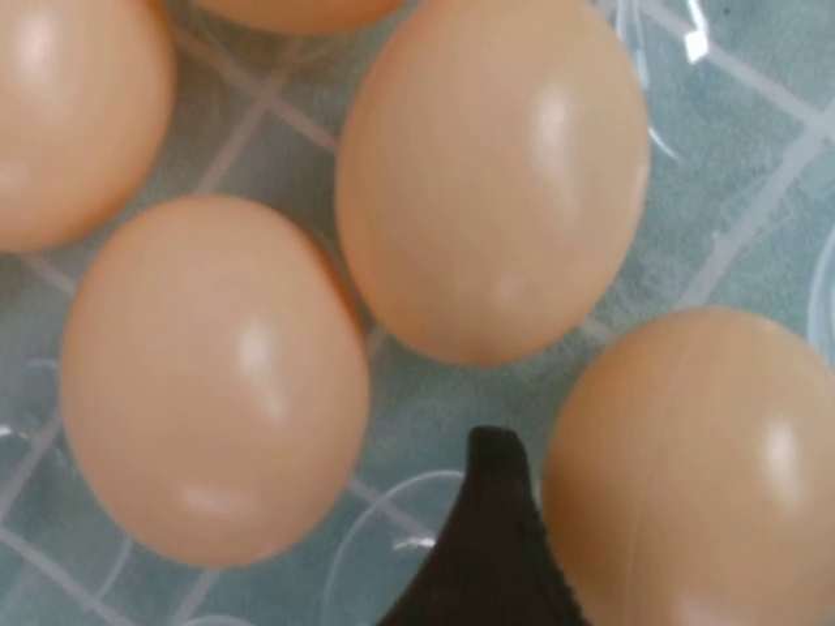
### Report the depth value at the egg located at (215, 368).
0.112 m

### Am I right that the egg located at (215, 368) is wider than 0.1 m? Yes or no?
no

